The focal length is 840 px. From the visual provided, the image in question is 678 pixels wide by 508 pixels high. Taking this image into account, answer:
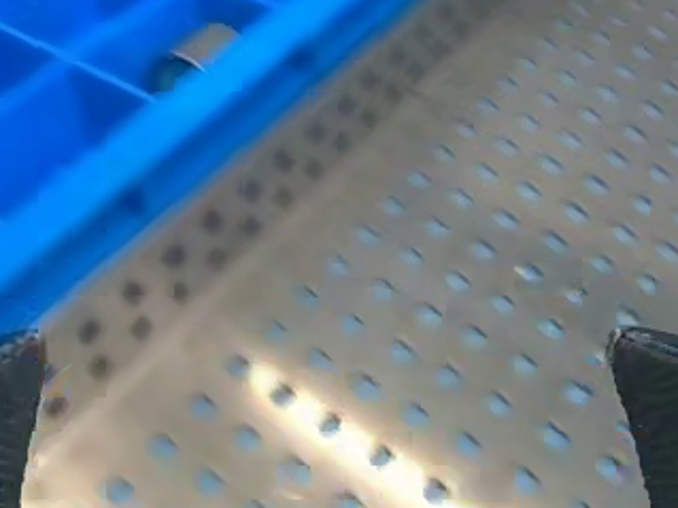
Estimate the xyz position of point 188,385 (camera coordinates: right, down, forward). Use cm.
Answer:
(-4.1, 3.6, 22.6)

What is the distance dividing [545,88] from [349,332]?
0.13 m

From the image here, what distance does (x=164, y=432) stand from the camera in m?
0.22

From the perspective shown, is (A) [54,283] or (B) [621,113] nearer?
(A) [54,283]

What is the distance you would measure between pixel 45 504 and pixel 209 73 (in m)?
0.12

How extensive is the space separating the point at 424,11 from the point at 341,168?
5.8cm

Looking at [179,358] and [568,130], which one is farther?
[568,130]

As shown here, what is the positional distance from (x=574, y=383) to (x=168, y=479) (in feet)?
0.37

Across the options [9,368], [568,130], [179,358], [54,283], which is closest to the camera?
[9,368]

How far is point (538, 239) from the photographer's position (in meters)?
0.27

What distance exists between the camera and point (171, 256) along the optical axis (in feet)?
0.71

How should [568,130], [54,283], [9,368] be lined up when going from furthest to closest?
[568,130] → [54,283] → [9,368]

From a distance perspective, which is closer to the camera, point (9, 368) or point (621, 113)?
point (9, 368)

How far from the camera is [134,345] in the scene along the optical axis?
0.730ft

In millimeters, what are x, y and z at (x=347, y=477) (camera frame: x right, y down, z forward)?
(2, 56, 213)

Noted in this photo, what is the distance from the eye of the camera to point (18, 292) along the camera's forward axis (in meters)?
0.18

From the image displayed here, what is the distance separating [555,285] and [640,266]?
0.03 m

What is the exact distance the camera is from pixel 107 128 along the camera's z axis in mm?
257

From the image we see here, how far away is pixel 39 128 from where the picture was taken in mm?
247

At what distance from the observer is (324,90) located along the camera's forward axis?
250mm

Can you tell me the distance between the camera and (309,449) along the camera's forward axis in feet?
0.71

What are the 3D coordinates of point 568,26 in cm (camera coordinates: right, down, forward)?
(8.9, -9.0, 34.6)

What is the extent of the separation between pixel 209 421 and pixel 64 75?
0.374 ft
